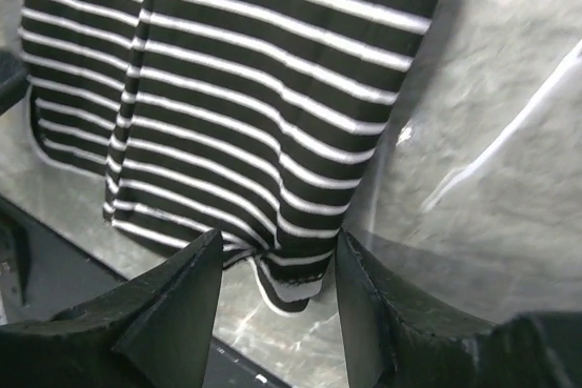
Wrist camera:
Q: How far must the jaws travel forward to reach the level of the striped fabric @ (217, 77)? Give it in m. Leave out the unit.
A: 0.039
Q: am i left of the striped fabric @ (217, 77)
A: No
